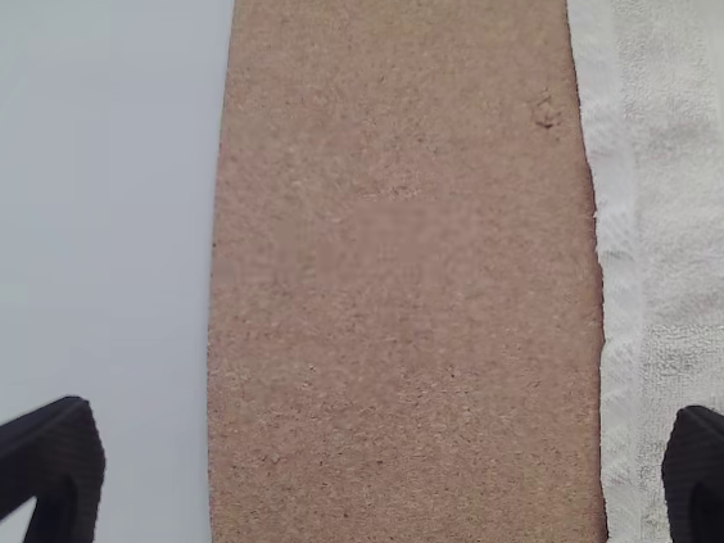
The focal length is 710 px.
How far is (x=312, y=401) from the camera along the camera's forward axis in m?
0.241

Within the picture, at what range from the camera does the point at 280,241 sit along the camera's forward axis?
24.8 cm

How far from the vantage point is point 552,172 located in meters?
0.255

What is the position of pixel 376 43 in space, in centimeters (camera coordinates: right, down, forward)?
(0.5, -8.8, 26.1)

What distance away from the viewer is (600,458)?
24.4 cm

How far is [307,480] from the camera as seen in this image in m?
0.238

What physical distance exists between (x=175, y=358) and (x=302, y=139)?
0.300 ft

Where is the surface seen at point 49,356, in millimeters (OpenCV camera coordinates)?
(-119, 32, 243)

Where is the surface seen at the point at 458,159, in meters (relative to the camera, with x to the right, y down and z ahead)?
(0.035, -0.041, 0.254)

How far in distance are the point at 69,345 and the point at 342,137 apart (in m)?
0.128

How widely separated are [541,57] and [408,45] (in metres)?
0.053

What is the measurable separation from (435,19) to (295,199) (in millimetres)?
91

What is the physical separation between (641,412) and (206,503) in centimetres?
16.3

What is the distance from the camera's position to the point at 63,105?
255mm

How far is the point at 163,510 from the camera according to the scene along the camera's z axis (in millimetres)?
237

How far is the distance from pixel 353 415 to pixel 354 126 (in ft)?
0.340

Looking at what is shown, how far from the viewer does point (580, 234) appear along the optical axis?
0.828ft

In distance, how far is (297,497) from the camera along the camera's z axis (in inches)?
9.34
